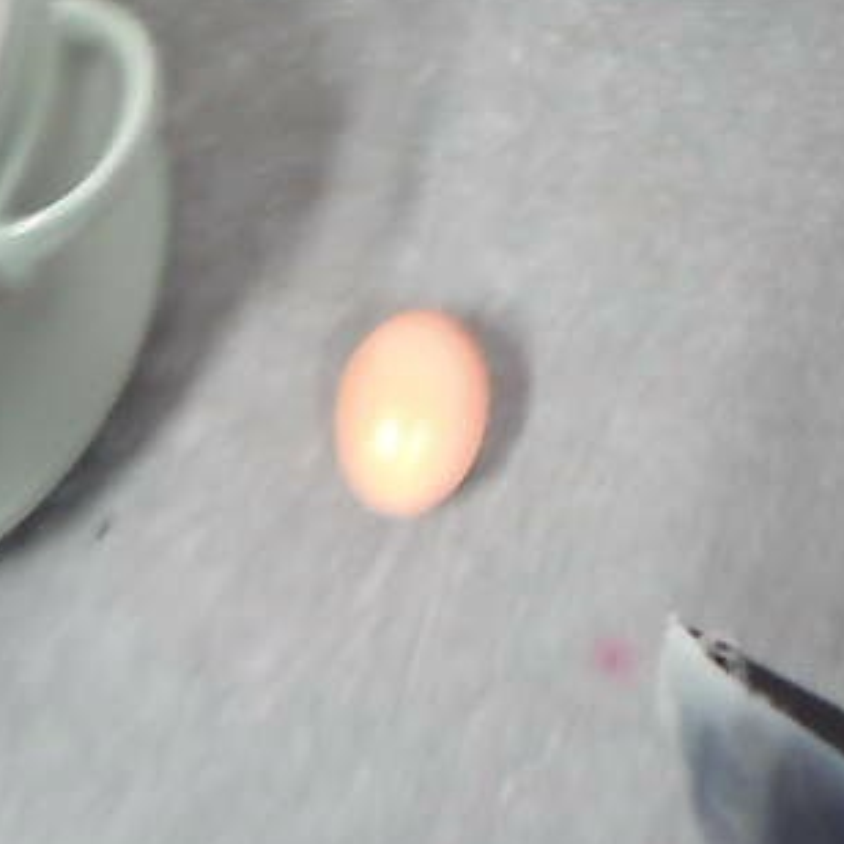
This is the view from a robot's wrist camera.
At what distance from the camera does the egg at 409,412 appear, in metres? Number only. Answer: 0.339
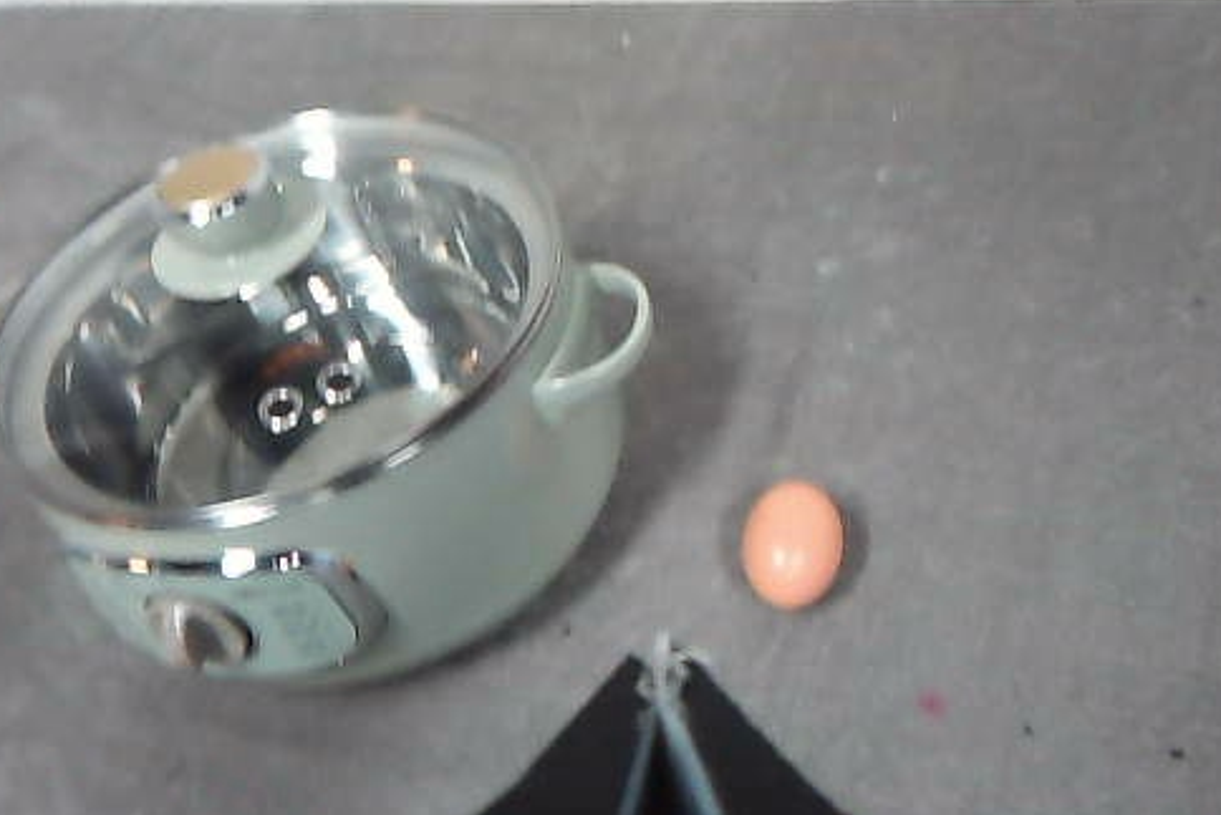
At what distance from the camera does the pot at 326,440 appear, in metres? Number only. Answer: 0.554
